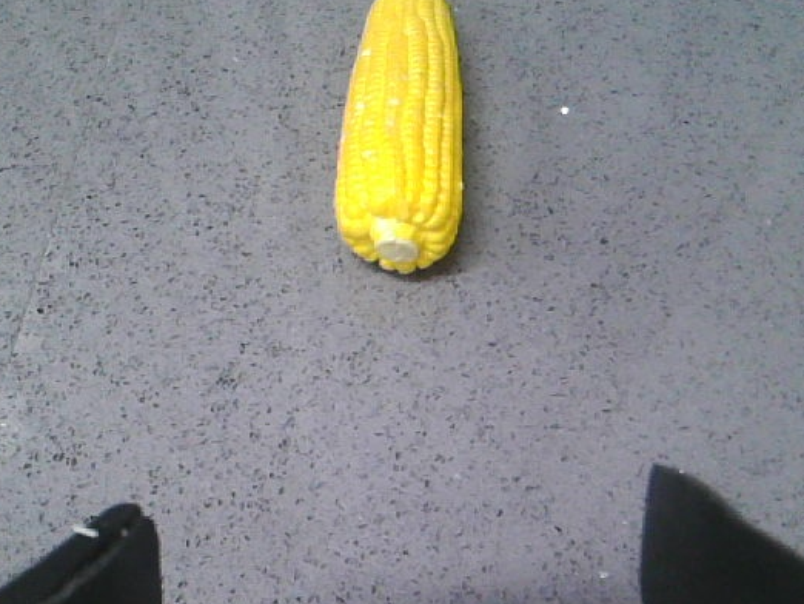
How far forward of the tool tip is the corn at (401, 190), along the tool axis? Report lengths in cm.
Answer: Only counting the approach direction, the corn at (401, 190) is forward of the fingertip plane by 18.7 cm.
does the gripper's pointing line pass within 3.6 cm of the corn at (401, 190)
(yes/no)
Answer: Yes.
